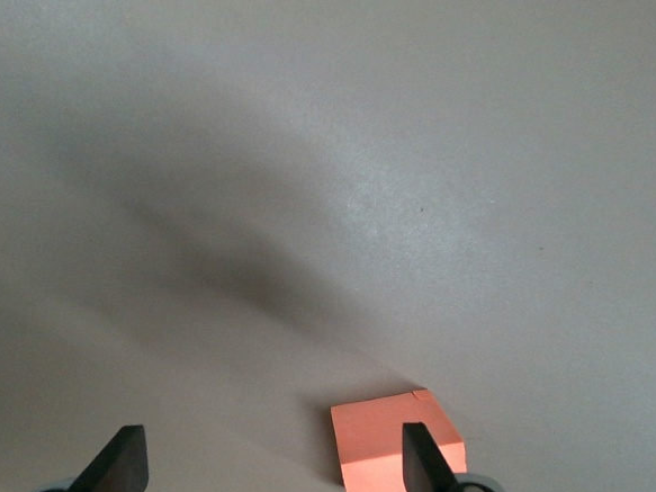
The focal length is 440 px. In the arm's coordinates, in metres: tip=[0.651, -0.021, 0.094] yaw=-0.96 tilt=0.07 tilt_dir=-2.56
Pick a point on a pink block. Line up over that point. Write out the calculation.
Pink block: at (367, 427)
Where the gripper would land: (284, 341)
Offset right in the picture ≈ 0.047 m
Offset up in the picture ≈ -0.040 m
Picture right, in the arm's axes = (cos(yaw), sin(yaw)) = (cos(-0.96), sin(-0.96)) = (0.574, -0.819)
Picture up, in the arm's axes = (-sin(yaw), cos(yaw)) = (0.819, 0.574)
Move = offset right × picture right + offset up × picture up = 0.047 × (0.574, -0.819) + (-0.040) × (0.819, 0.574) = (-0.006, -0.061) m
Goal = tip + move = (0.651, -0.021) + (-0.006, -0.061) = (0.645, -0.082) m
Distance to move = √((-0.006)² + (-0.061)²) = 0.061 m
Lined up already (within 0.02 m)? 0.061 ≥ 0.02, so no
